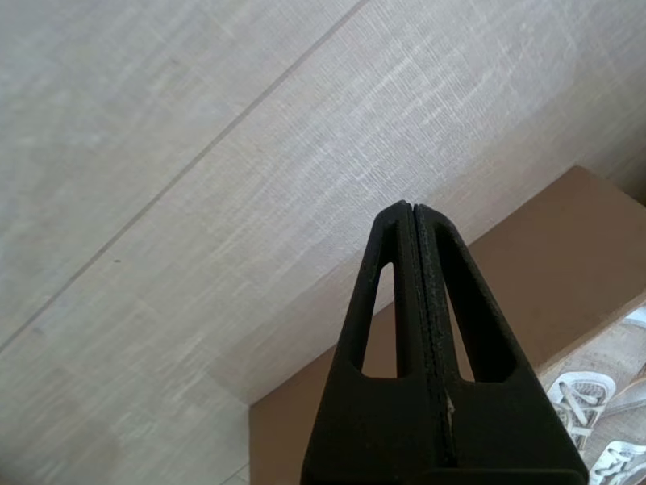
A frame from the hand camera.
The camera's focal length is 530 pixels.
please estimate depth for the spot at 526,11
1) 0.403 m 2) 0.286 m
2
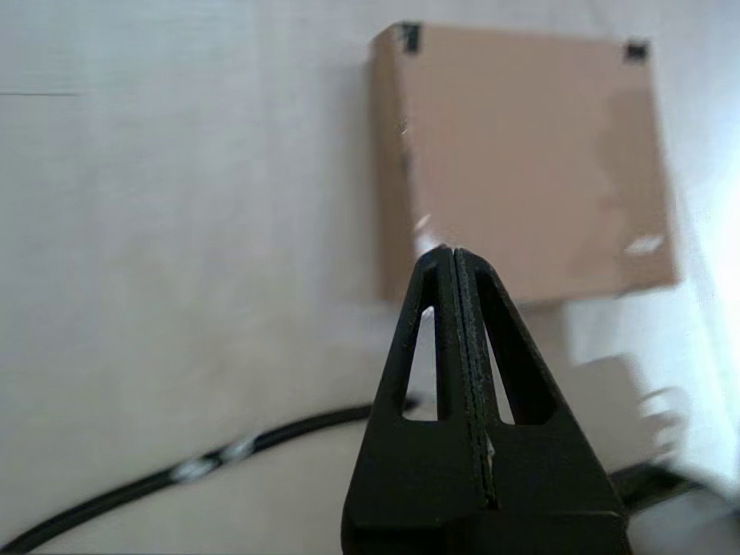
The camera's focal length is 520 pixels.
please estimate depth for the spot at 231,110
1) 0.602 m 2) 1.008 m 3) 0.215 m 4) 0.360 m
1
